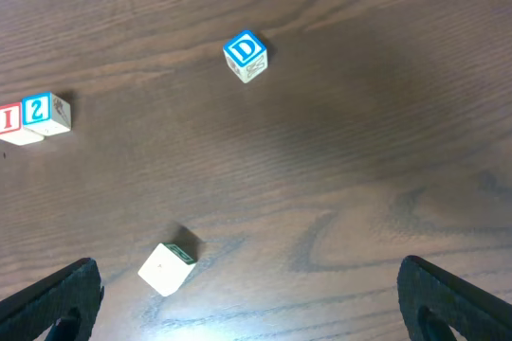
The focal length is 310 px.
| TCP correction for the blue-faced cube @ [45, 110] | 18.8 cm to the left, then 0.2 cm up |
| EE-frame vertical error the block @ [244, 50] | 5.3 cm up |
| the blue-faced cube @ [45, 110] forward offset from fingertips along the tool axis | 21.1 cm |
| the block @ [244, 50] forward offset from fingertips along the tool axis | 22.5 cm |
